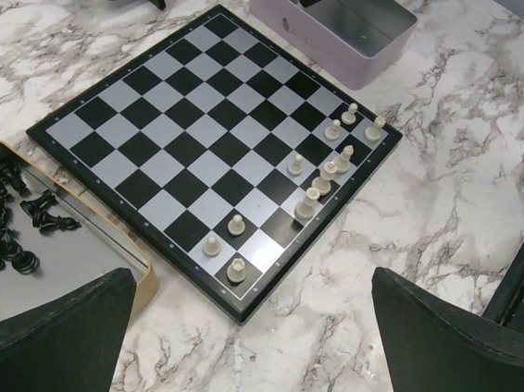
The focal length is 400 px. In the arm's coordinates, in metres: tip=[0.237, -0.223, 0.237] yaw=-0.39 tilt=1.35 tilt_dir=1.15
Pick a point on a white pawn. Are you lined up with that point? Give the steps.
White pawn: at (331, 131)
Spot straight below the gripper: (230, 365)
Error right in the picture ≈ 0.100 m
Error up in the picture ≈ 0.238 m
Picture right, in the arm's axes = (cos(yaw), sin(yaw)) = (cos(-0.39), sin(-0.39)) = (0.925, -0.380)
Picture up, in the arm's axes = (-sin(yaw), cos(yaw)) = (0.380, 0.925)
Move = error right × picture right + error up × picture up = 0.100 × (0.925, -0.380) + 0.238 × (0.380, 0.925) = (0.183, 0.182) m
Target = tip + move = (0.237, -0.223) + (0.183, 0.182) = (0.420, -0.041) m
Length of the move = √(0.183² + 0.182²) = 0.258 m
Lined up (within 0.02 m)? 0.258 ≥ 0.02, so no
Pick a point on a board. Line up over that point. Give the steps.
Board: at (184, 133)
Spot straight below the gripper: (230, 365)
Error right in the picture ≈ -0.056 m
Error up in the picture ≈ 0.223 m
Picture right, in the arm's axes = (cos(yaw), sin(yaw)) = (cos(-0.39), sin(-0.39)) = (0.925, -0.380)
Picture up, in the arm's axes = (-sin(yaw), cos(yaw)) = (0.380, 0.925)
Move = error right × picture right + error up × picture up = -0.056 × (0.925, -0.380) + 0.223 × (0.380, 0.925) = (0.033, 0.228) m
Target = tip + move = (0.237, -0.223) + (0.033, 0.228) = (0.270, 0.005) m
Length of the move = √(0.033² + 0.228²) = 0.230 m
Lined up before moving (within 0.02 m)? 0.230 ≥ 0.02, so no
